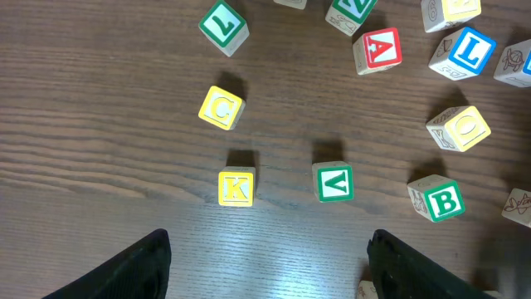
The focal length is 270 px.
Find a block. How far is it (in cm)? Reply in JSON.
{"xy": [465, 49], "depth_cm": 22.0}
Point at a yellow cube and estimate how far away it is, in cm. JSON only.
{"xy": [221, 108], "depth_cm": 22.9}
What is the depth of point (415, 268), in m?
0.07
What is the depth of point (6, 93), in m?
0.27
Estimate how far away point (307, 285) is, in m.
0.27
